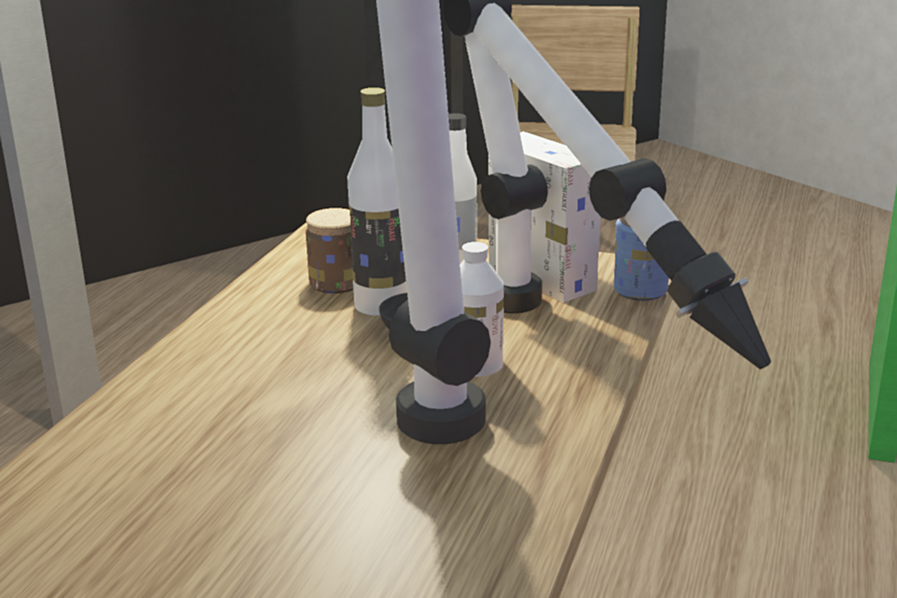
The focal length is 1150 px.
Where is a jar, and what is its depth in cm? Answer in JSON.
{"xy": [329, 250], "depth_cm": 160.2}
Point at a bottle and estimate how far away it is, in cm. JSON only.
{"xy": [375, 212], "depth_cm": 150.5}
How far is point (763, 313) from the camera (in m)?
3.572
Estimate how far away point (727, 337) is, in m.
1.256
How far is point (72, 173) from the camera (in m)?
3.694
